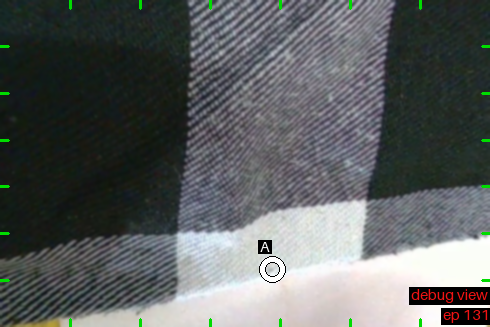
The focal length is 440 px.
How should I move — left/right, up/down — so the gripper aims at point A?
Right: 0.001 m, then up: 0.015 m
